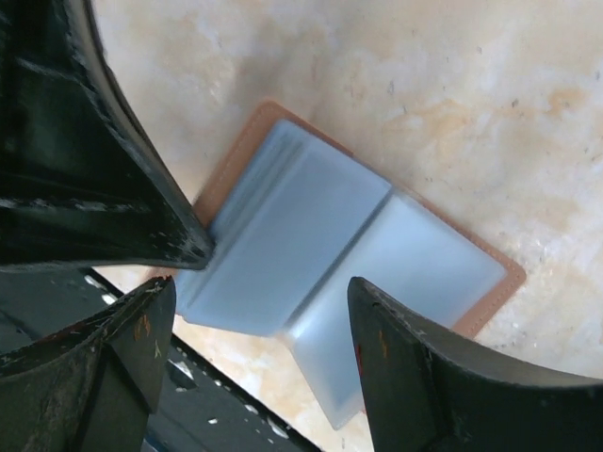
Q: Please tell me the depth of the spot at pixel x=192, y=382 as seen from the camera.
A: 236 mm
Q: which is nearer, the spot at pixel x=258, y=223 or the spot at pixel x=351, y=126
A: the spot at pixel x=258, y=223
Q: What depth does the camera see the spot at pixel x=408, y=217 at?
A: 179 mm
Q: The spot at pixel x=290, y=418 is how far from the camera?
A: 226 mm
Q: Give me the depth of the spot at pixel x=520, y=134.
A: 188 mm
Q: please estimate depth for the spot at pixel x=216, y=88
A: 216 mm
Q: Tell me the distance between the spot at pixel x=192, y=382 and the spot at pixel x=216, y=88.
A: 169 mm
